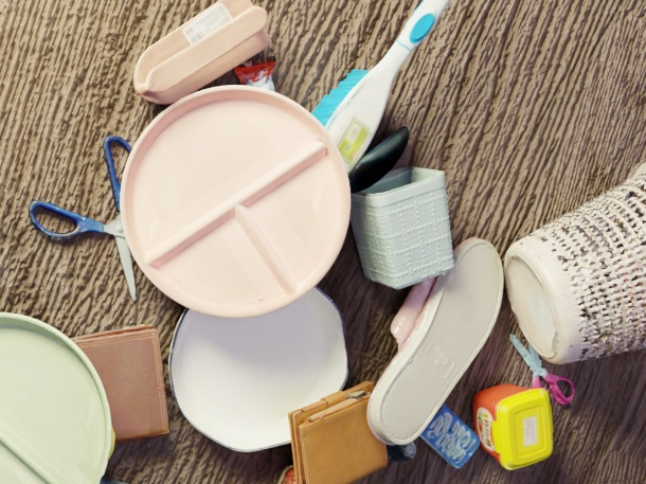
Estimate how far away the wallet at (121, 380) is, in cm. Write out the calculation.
Edges: (115, 329), (135, 439)
Physical span ≈ 11.7 cm
Apparent span = sqrt((135 - 115)^2 + (439 - 329)^2) = 112 px
Focal length ≈ 970 px
Distance = focal length * physical span / apparent span = 970 * 11.7 / 112 = 101.3 cm
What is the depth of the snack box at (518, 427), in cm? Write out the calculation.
Edges: (511, 384), (511, 470)
Physical span ≈ 10.4 cm
Apparent span = 470 - 384 = 86 px
Distance = focal length * physical span / apparent span = 970 * 10.4 / 86 = 117.3 cm
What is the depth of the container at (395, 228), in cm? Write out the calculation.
Edges: (401, 167), (400, 289)
Physical span ≈ 13.4 cm
Apparent span = sqrt((401 - 400)^2 + (289 - 167)^2) = 122 px
Distance = focal length * physical span / apparent span = 970 * 13.4 / 122 = 106.5 cm
